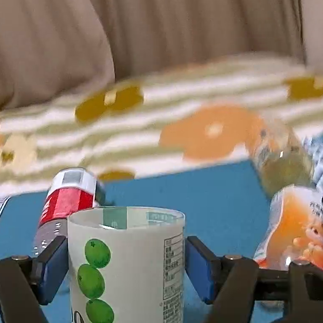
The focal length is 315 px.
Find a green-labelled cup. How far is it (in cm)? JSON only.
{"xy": [126, 268], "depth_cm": 11.1}
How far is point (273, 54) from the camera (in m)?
1.092
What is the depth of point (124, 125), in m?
0.882
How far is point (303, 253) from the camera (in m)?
0.177
